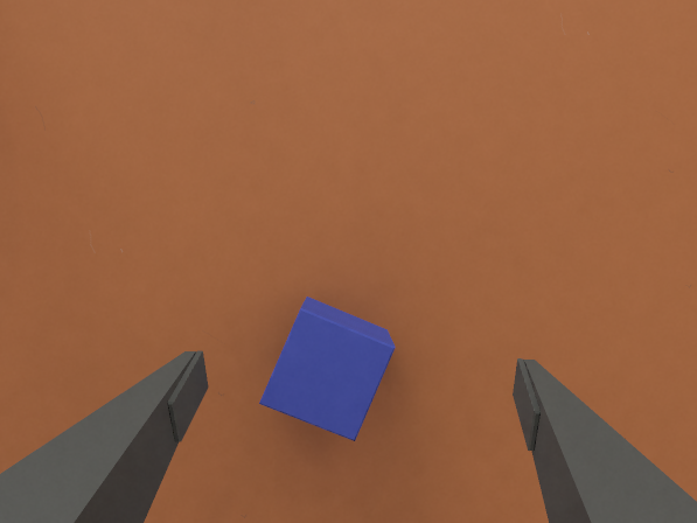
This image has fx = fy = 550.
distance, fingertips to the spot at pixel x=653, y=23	7 inches
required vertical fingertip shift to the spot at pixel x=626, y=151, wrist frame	up: 2 inches
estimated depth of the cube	6 inches
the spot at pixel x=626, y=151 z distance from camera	8 inches
